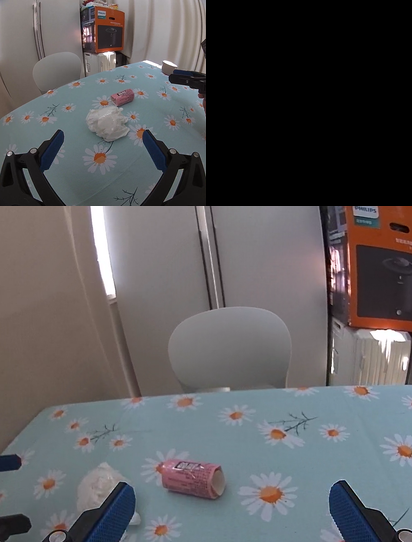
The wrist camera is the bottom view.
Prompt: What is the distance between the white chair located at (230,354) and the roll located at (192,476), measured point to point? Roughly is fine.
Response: 23 in

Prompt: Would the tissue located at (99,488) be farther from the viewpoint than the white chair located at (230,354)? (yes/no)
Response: no

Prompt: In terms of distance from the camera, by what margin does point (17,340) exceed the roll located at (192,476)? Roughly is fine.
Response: 10 in

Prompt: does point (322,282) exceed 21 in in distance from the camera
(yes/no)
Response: yes

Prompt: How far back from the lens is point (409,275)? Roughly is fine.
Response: 26 in

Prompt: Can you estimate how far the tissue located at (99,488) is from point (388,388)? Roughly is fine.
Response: 18 in

